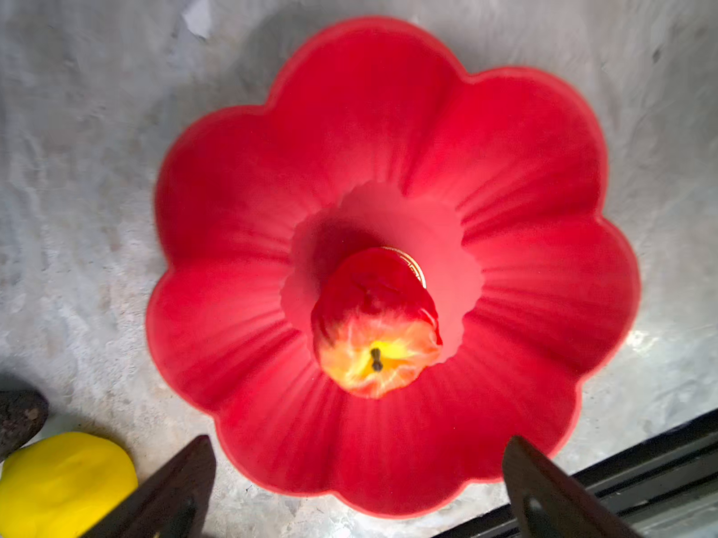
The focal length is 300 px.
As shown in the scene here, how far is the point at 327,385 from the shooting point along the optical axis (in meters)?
0.22

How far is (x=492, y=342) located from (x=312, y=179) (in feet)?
0.50

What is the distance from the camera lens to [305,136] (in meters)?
0.15

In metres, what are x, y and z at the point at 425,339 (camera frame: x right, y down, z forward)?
(0.032, 0.032, 0.144)

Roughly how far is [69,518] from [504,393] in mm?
298

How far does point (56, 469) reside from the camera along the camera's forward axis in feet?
0.66

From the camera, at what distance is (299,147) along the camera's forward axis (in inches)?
6.08

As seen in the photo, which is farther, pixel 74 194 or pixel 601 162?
pixel 74 194

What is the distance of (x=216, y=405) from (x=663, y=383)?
1.036 feet

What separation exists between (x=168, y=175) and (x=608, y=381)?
310mm

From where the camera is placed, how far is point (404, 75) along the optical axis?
134mm

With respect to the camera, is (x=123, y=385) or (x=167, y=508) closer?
(x=167, y=508)

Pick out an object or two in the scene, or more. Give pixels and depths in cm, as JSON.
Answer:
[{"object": "red apple", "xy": [375, 325], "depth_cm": 13.6}]

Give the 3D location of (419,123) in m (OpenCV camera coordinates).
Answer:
(0.030, -0.067, 0.152)

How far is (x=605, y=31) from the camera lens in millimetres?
167

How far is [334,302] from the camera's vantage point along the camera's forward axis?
0.486ft

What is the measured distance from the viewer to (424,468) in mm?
200
